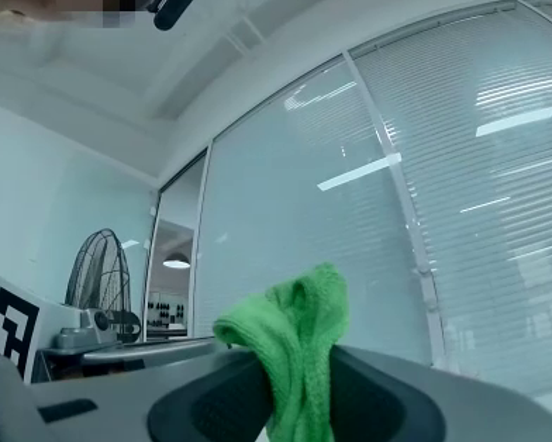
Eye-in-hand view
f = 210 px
From the viewpoint of this photo, the cloth at x=297, y=410 is 8 cm away.
The point at x=226, y=331 appears at a camera distance of 9 cm.
Going straight from the cloth at x=297, y=410 to the point at x=214, y=110 covers 197 cm.
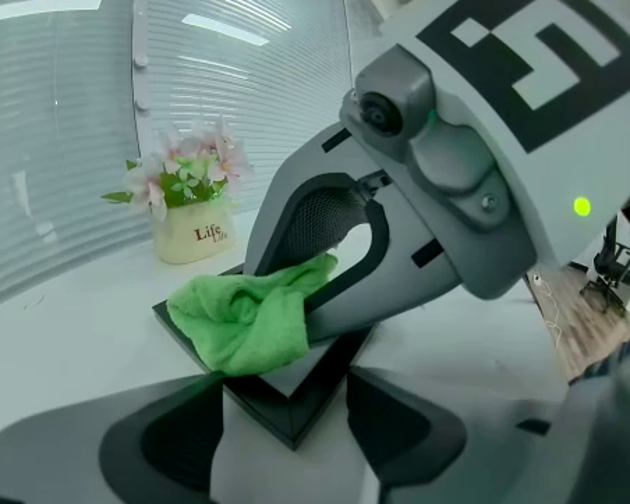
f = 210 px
From the viewpoint of this photo, the point at x=312, y=164 is 12 cm away.
The point at x=383, y=268 appears at a camera distance of 10 cm.
Going straight from the point at x=243, y=162 to the point at x=312, y=164 covers 16 cm.
